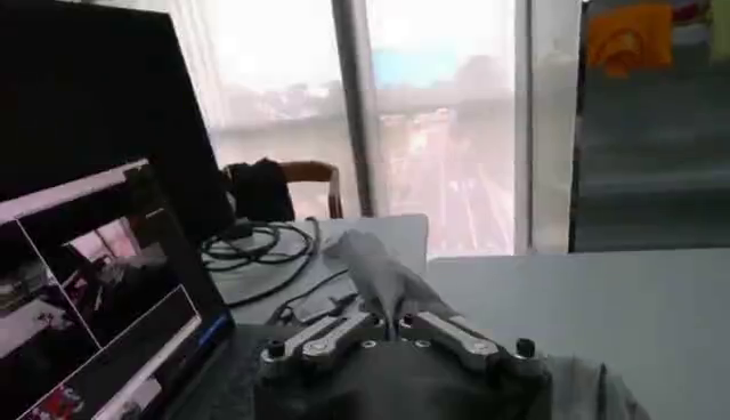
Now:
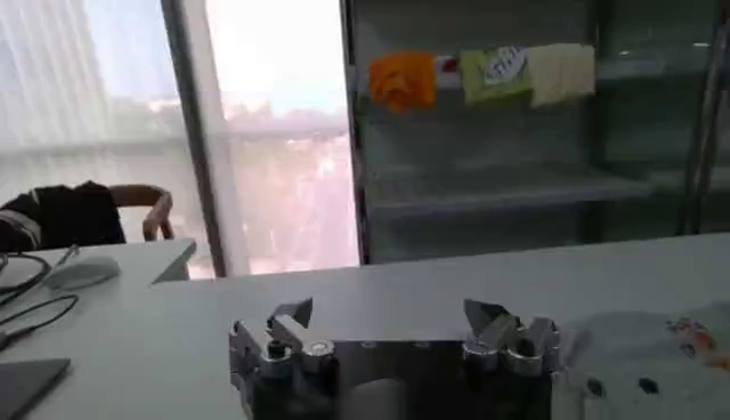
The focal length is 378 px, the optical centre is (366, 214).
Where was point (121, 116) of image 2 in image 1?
[287, 96]
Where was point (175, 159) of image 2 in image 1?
[333, 135]
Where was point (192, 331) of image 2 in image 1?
[523, 312]
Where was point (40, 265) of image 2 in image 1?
[301, 236]
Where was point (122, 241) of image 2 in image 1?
[293, 213]
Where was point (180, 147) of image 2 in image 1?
[339, 124]
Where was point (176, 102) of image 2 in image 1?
[337, 79]
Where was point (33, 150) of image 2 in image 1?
[214, 130]
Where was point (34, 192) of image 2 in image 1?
[228, 168]
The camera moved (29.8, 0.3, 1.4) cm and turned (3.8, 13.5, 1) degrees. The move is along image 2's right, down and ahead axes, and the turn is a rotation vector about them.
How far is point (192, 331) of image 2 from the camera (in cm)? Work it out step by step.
Same point in image 1: (523, 312)
Lens distortion: small
With the camera's turn undone = (523, 312) rotated by (-3.8, -13.5, -1) degrees = (430, 330)
Disparity in x = 430 - 192 = 238 px
Pixels from centre = 430 - 366 = 64 px
Depth = (focal length * move right - pixels from centre * move ahead) / disparity = (378 * 29.8 - 64 * 1.4) / 238 = (11264.4 - 89.6) / 238 = 11174.8 / 238 = 47.0 cm
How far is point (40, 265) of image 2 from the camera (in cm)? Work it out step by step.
Same point in image 1: (301, 236)
Lens distortion: small
With the camera's turn undone = (301, 236) rotated by (-3.8, -13.5, -1) degrees = (203, 266)
Disparity in x = 203 - 40 = 163 px
Pixels from centre = 203 - 366 = -163 px
Depth = (focal length * move right - pixels from centre * move ahead) / disparity = (378 * 29.8 - (-163) * 1.4) / 163 = (11264.4 - (-228.2)) / 163 = 11492.6 / 163 = 70.5 cm
